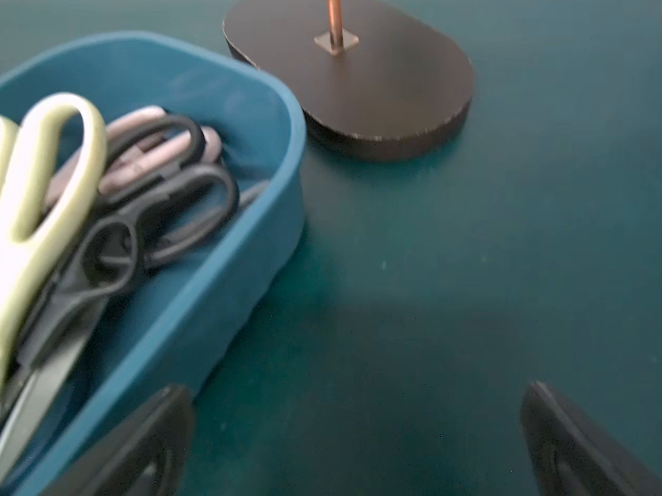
the dark blue plastic storage box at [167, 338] vertical alignment error from the tool axis, hand camera:
up: 11 millimetres
the dark blue plastic storage box forward offset from the jaw tips along the gripper's axis:
13 millimetres
the dark blue plastic storage box horizontal side vs hand:
left
